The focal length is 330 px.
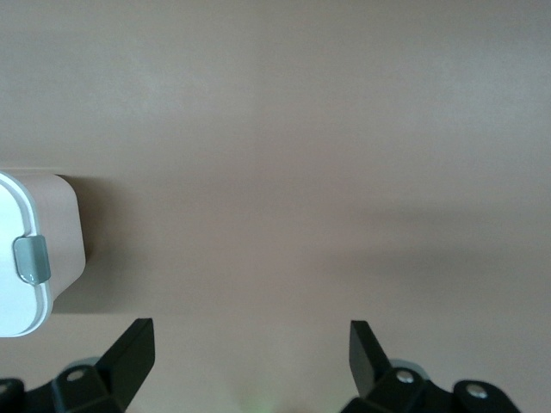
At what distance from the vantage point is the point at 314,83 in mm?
522

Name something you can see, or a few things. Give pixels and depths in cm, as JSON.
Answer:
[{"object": "clip", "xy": [31, 260], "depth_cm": 40.9}]

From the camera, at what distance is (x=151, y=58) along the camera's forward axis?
1.701 feet

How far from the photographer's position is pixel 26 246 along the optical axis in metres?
0.41

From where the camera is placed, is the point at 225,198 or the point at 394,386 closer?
the point at 394,386

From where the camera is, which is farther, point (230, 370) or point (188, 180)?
point (230, 370)

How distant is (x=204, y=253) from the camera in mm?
589

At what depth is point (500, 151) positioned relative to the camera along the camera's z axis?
538 millimetres

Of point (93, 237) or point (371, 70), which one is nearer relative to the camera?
point (371, 70)

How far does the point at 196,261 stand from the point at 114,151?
23.3 centimetres

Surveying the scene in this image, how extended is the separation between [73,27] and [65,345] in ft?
1.86

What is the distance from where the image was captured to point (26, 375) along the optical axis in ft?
2.14

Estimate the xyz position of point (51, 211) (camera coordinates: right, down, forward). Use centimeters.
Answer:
(-32.5, 0.5, 47.4)

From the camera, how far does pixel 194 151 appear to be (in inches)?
21.63

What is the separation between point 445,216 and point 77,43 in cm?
66.0

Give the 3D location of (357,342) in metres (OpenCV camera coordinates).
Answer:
(0.033, 0.056, 0.138)

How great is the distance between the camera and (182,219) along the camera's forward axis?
57.6 centimetres

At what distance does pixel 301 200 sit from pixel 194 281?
0.24 m
